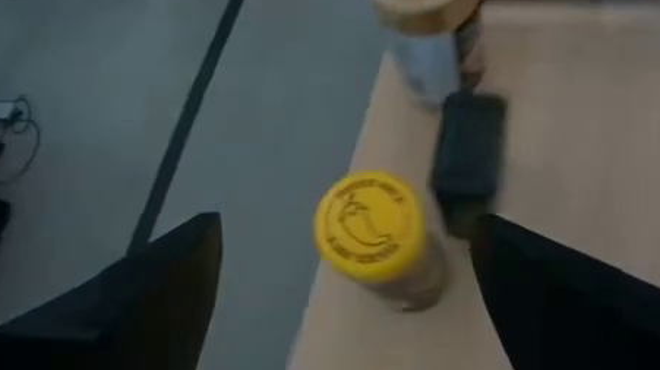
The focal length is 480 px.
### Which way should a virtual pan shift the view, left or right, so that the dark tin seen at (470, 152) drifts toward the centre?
right

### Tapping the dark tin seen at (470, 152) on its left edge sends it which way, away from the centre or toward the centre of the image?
away from the centre

